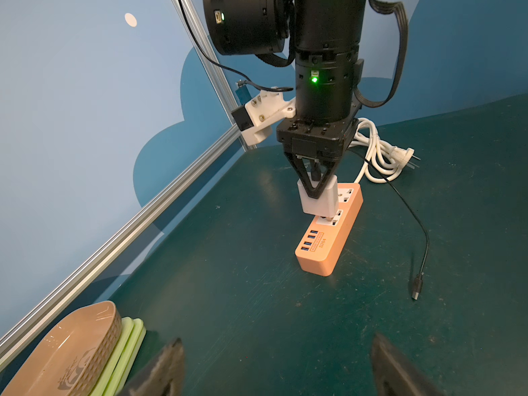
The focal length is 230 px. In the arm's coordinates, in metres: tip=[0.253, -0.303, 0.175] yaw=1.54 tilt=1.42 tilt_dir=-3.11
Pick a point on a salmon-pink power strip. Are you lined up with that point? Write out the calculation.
Salmon-pink power strip: pixel (318, 249)
Spot straight below the gripper: below the image
Gap right in the image ≈ 0.007 m
Gap up in the image ≈ 0.165 m
Image right, in the arm's axes = (cos(yaw), sin(yaw)) = (cos(1.54), sin(1.54)) = (0.031, 1.000)
Image up, in the arm's axes = (-sin(yaw), cos(yaw)) = (-1.000, 0.031)
Move = gap right × image right + gap up × image up = 0.007 × (0.031, 1.000) + 0.165 × (-1.000, 0.031) = (-0.165, 0.012) m
Goal = tip + move = (0.253, -0.303) + (-0.165, 0.012) = (0.088, -0.291) m
Length of the move = √((-0.165)² + 0.012²) = 0.165 m
Lined up (within 0.02 m)? 0.165 ≥ 0.02, so no
